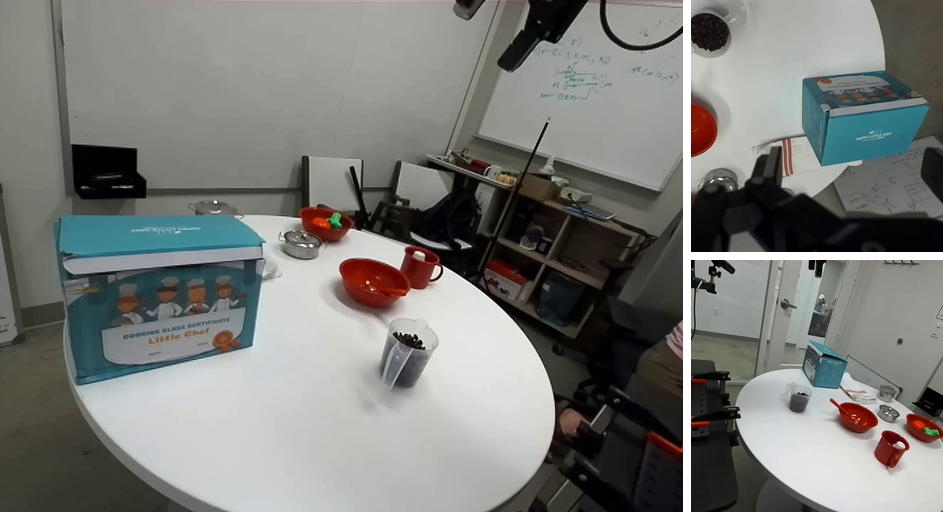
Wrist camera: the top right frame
Give me the direct distance from the table at 761,63 to the measuring cup at 710,54. Answer in m. Answer in JSON.
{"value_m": 0.129}
Checking: how far is pixel 825,93 from pixel 838,199 (m)? Answer in JSON.
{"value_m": 1.198}
Find the depth of pixel 888,18. Answer in m. Answer in JSON.
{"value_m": 1.489}
